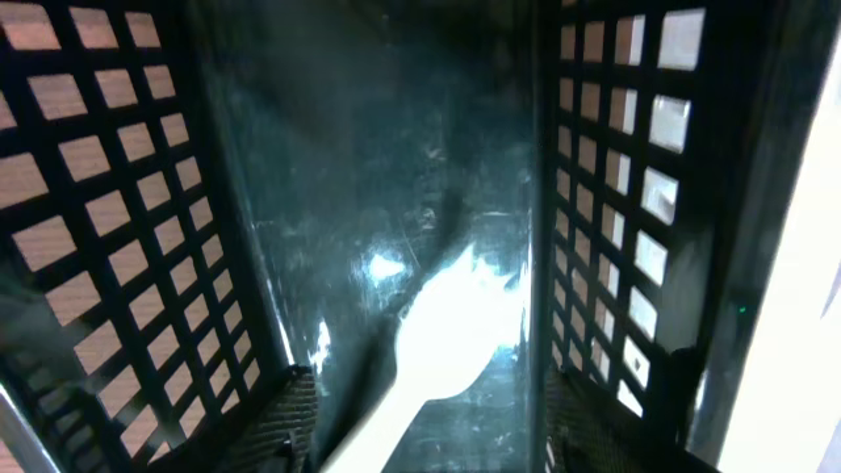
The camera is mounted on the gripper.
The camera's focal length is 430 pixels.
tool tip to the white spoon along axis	63 mm.
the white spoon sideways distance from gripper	Right: 10 mm.
